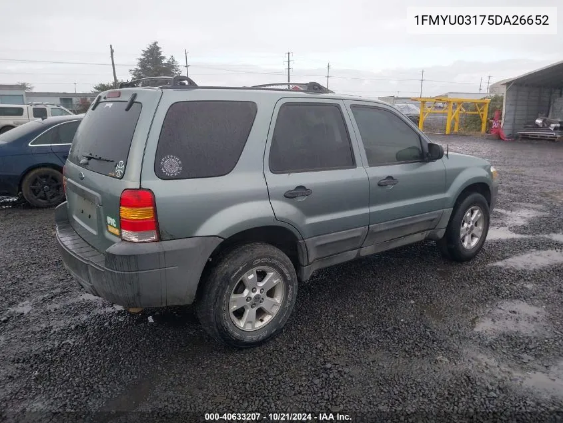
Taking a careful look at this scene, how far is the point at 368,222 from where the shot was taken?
367 cm

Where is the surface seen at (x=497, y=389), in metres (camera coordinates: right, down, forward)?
(1.38, 1.13, 2.66)

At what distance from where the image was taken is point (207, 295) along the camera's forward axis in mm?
2861

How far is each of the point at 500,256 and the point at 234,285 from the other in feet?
11.8

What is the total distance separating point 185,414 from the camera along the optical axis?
2459mm

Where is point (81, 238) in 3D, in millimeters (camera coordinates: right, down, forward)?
(-1529, 204, 3196)

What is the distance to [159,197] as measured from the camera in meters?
2.59

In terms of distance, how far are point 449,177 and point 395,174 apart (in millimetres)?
857

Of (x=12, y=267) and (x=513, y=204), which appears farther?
(x=513, y=204)

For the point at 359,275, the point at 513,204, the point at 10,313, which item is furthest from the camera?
the point at 513,204

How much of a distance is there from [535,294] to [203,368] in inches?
125

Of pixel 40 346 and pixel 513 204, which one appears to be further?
pixel 513 204

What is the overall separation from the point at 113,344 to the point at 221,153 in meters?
1.69

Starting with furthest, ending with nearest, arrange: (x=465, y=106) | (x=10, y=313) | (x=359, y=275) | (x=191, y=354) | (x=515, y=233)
(x=465, y=106) > (x=515, y=233) > (x=359, y=275) > (x=10, y=313) > (x=191, y=354)

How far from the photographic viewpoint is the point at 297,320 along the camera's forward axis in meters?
3.54

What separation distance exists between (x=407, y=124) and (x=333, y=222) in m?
1.44

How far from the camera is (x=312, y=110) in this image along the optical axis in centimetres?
342

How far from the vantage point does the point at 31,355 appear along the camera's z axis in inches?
120

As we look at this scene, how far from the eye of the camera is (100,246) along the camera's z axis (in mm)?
2874

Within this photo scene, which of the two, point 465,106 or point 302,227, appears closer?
point 302,227

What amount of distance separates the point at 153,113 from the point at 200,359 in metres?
1.72

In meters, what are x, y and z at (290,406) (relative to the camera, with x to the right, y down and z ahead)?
(0.05, 1.18, 2.53)

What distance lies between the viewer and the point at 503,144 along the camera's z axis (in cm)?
1935
